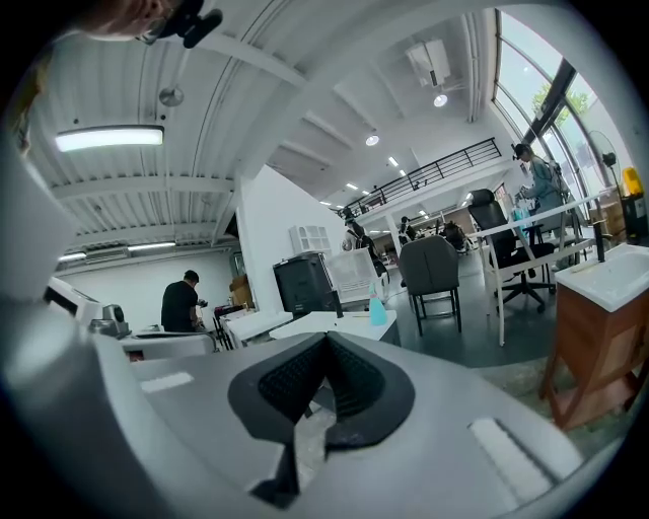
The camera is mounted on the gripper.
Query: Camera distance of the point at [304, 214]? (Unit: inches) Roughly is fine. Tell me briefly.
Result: The distance from the camera to the point at [304, 214] is 148 in.
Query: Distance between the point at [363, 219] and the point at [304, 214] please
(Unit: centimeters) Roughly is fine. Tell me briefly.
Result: Measured point to point, the point at [363, 219] and the point at [304, 214] are 314 cm apart.
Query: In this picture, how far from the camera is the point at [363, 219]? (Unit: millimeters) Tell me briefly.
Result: The point at [363, 219] has a depth from the camera of 6046 mm.
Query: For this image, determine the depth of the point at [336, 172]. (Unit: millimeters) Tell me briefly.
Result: The point at [336, 172] lies at roughly 6464 mm from the camera.
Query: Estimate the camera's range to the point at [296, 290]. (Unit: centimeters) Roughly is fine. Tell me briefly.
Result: From where the picture was taken, the point at [296, 290] is about 177 cm away.
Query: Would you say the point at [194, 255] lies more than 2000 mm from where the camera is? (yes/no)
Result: yes
